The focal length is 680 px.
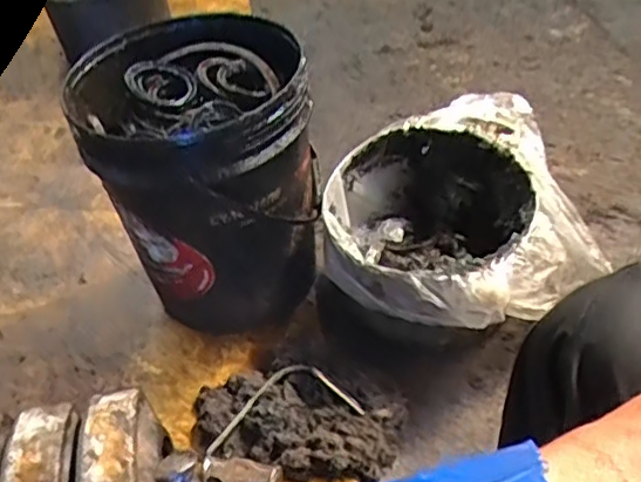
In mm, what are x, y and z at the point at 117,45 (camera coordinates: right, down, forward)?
(-290, -280, 968)

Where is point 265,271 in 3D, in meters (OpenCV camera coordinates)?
(-0.083, 0.046, 1.022)

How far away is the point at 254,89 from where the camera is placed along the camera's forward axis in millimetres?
996

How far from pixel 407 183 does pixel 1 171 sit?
86.2 cm

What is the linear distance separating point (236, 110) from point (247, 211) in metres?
0.133

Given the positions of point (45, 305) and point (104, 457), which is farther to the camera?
point (45, 305)

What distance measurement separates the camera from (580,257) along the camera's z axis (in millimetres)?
1131

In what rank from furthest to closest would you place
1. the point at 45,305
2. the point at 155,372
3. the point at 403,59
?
the point at 403,59
the point at 45,305
the point at 155,372

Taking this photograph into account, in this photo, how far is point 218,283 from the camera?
100.6 centimetres

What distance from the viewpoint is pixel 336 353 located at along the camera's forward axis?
3.304 feet

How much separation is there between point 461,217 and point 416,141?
0.523 feet

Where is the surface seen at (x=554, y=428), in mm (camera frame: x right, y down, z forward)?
(147, 117, 424)

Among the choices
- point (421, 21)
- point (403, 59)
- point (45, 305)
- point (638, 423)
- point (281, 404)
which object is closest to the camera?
point (638, 423)

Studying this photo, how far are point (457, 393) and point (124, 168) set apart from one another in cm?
56.9

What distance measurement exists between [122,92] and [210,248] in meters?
0.253

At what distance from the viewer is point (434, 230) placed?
1271mm

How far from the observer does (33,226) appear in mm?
1298

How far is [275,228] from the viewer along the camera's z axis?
3.168 ft

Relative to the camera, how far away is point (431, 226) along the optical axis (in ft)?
4.172

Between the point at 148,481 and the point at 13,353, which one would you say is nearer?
the point at 148,481

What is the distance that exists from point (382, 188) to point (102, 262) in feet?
1.723

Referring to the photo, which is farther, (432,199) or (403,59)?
(403,59)

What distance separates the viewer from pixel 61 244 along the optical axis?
4.136ft
